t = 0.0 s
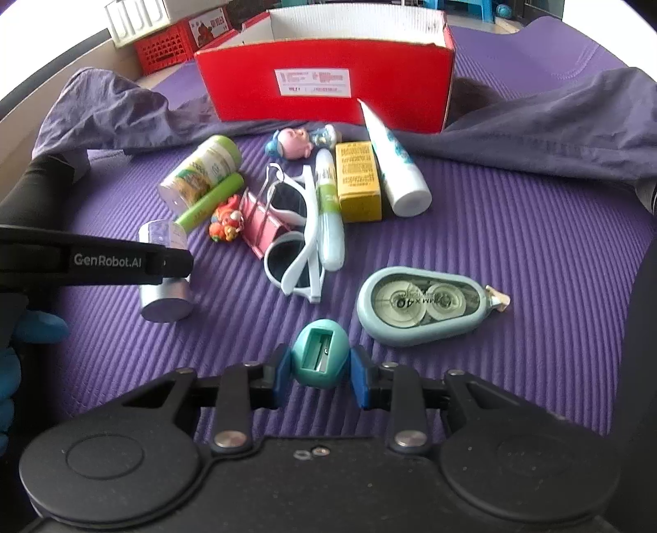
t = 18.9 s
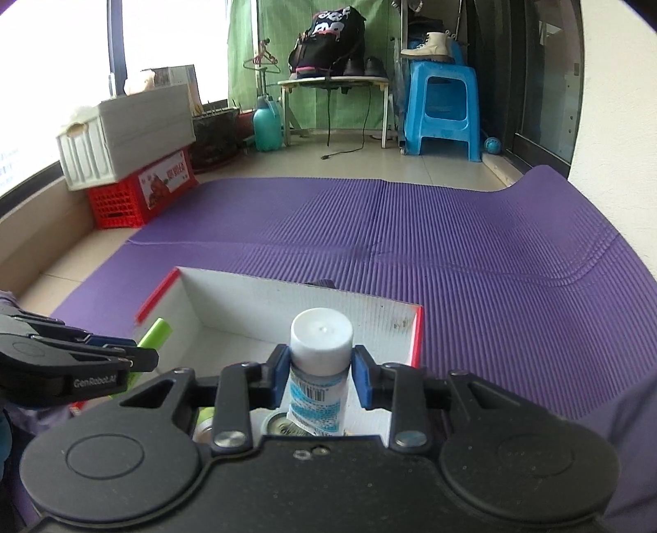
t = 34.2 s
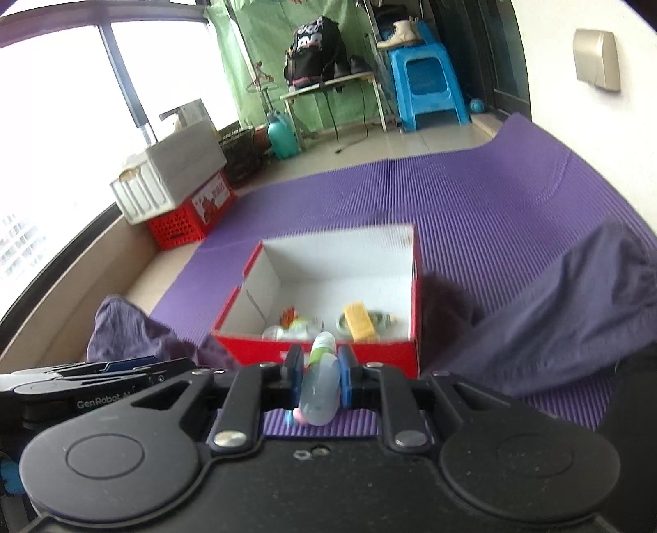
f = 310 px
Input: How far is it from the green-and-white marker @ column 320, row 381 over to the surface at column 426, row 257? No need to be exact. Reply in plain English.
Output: Straight-line distance, the green-and-white marker @ column 320, row 381 to the surface at column 426, row 257: 20 inches.
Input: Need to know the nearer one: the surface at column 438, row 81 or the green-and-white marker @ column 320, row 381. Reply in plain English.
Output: Of the surface at column 438, row 81 and the green-and-white marker @ column 320, row 381, the one in front from the camera's view is the green-and-white marker @ column 320, row 381.
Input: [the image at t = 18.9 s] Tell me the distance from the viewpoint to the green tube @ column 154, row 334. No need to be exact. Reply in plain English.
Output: The distance between the lens and the green tube @ column 154, row 334 is 9 inches.
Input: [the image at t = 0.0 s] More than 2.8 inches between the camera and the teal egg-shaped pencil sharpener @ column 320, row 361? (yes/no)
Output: yes
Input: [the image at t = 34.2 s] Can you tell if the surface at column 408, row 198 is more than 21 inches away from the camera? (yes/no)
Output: yes
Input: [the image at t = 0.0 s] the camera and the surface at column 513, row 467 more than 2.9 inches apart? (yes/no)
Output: no
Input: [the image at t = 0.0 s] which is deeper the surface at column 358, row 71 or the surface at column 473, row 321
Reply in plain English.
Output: Of the pair the surface at column 358, row 71 and the surface at column 473, row 321, the one farther out is the surface at column 358, row 71.
